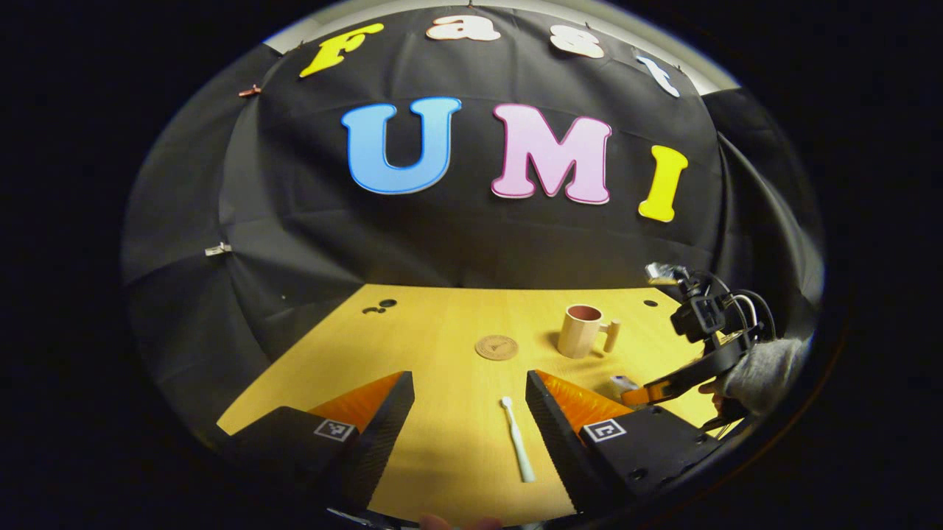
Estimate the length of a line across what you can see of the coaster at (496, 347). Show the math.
Physical span ~ 9.1 cm
Edge pixels: (475, 345), (518, 349)
Span in the image = sqrt((518 - 475)**2 + (349 - 345)**2) = 43 px
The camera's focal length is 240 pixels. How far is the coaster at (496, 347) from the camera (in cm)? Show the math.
Depth = focal length * physical span / span in the image = 240 * 9.1 / 43 = 50.8 cm
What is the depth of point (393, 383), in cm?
12.4
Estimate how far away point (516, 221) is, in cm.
64.3
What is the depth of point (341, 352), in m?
0.413
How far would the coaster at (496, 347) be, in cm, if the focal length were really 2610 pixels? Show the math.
Depth = focal length * physical span / span in the image = 2610 * 9.1 / 43 = 552.3 cm
